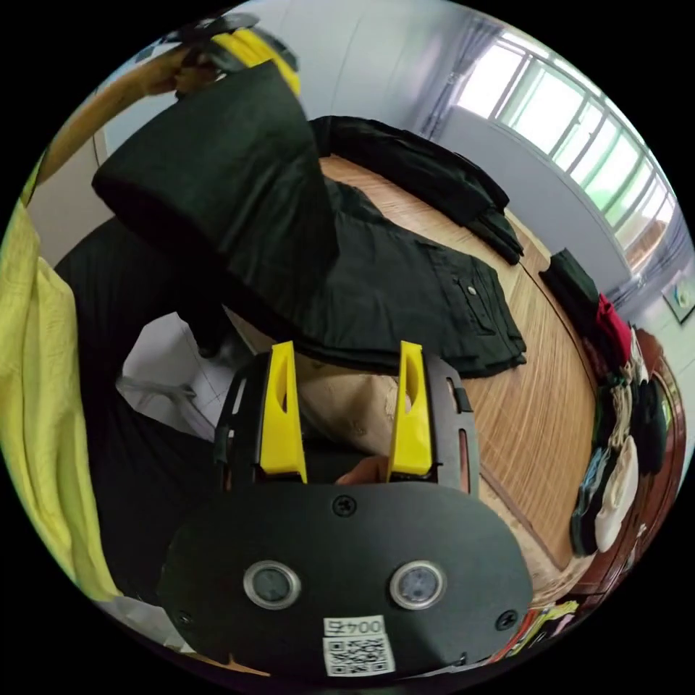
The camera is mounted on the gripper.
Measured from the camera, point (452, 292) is 31 cm away.
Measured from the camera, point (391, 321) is 26 cm away.
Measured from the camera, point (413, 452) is 6 cm away.
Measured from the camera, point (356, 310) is 25 cm away.
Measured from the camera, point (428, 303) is 29 cm away.
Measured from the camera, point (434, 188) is 46 cm away.
